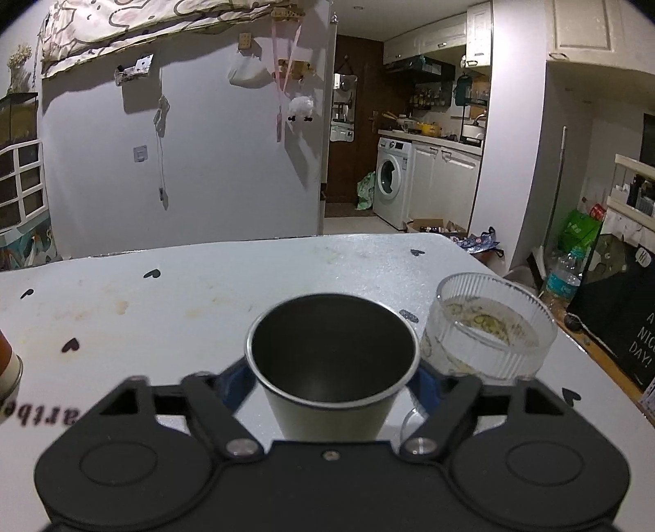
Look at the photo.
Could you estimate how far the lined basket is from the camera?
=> lined basket not found
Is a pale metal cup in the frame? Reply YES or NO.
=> YES
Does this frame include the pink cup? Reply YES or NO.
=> NO
